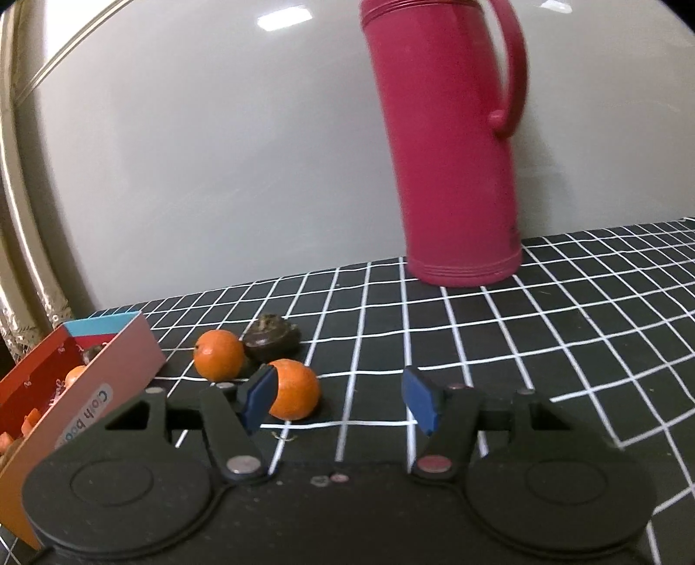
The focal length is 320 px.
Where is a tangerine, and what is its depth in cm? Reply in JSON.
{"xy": [298, 397], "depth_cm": 17.8}
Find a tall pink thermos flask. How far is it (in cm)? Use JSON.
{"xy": [450, 118], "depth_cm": 22.9}
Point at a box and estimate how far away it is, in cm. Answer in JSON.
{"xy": [131, 360], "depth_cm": 23.3}
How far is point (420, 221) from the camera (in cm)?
29.7
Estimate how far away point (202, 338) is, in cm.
23.0
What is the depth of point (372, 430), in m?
0.172
